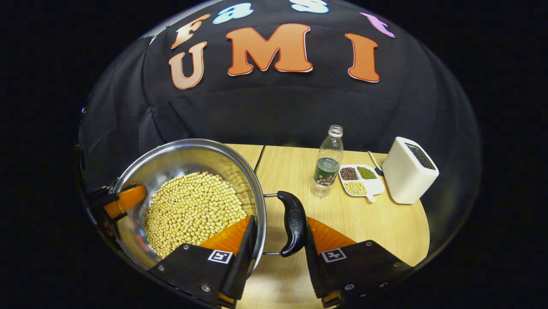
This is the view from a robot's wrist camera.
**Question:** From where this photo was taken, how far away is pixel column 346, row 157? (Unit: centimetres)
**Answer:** 53.4 cm

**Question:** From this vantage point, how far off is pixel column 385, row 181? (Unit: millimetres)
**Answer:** 384 mm

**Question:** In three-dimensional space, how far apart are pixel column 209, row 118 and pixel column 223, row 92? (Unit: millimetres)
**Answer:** 178 mm

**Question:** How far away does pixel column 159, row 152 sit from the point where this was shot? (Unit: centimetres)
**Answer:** 17.7 cm

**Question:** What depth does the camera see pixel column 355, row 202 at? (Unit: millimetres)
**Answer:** 338 mm

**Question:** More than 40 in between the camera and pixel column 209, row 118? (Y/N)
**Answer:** N

